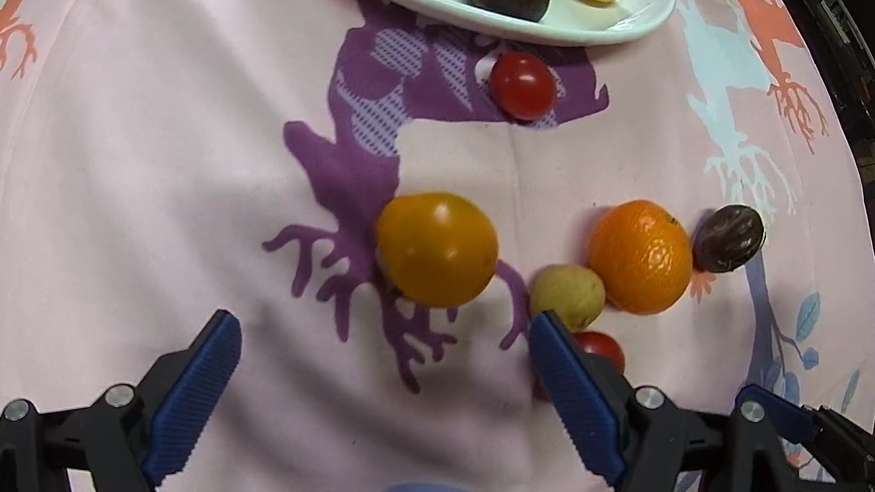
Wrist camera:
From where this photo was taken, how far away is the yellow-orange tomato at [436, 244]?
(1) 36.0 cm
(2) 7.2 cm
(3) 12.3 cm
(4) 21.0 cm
(3)
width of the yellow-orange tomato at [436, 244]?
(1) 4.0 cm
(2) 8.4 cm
(1)
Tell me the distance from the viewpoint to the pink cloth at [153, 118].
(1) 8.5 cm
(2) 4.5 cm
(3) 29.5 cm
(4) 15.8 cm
(4)
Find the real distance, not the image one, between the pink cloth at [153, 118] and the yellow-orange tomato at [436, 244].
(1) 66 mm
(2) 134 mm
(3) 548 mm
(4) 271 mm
(2)
